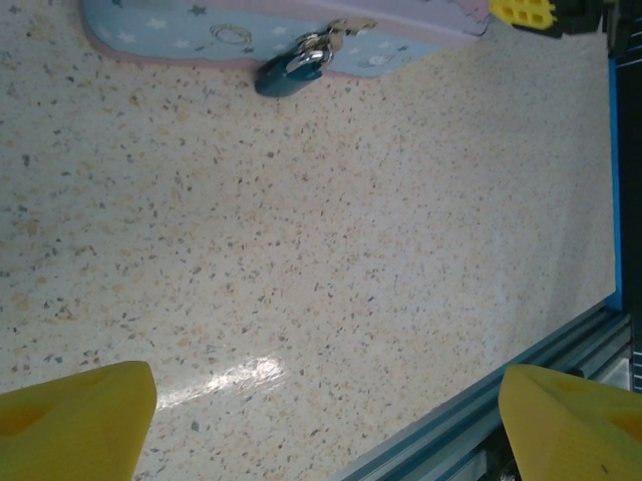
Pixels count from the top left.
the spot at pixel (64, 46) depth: 15 centimetres
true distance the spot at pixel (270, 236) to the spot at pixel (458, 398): 22 centimetres
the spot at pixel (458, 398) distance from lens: 31 centimetres
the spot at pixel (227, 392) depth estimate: 19 centimetres
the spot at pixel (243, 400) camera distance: 20 centimetres
